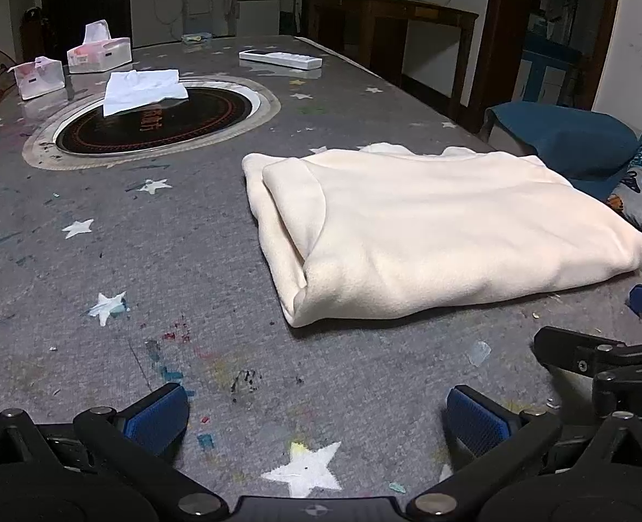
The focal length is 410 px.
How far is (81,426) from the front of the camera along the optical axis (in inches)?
3.16

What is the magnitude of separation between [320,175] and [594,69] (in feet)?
6.40

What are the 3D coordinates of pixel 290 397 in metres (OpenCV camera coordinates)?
(-0.013, 0.056, 0.159)

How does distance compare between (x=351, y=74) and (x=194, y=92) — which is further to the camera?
(x=351, y=74)

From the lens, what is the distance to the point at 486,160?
30.9 cm

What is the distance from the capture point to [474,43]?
84.28 inches

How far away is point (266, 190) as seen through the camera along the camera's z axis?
0.26 m

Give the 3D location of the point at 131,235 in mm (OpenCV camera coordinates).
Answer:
(-120, -18, 238)

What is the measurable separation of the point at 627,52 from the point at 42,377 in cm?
208.4

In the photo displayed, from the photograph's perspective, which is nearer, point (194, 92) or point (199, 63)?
point (194, 92)

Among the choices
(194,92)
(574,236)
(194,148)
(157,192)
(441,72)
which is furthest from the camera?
(441,72)

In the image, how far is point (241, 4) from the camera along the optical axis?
12.164 ft

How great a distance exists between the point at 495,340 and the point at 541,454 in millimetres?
123

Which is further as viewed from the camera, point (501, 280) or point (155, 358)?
point (501, 280)

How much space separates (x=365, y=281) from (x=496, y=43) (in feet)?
8.23

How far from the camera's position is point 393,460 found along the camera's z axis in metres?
0.14

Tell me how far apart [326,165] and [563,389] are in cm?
20.1

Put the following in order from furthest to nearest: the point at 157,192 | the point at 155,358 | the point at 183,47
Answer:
the point at 183,47
the point at 157,192
the point at 155,358

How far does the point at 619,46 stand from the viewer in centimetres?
124.9

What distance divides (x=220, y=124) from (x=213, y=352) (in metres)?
0.30

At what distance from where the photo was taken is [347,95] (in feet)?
1.63

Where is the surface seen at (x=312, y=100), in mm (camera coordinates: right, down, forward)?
(-10, -198, 473)

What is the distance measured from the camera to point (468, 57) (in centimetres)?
222.5
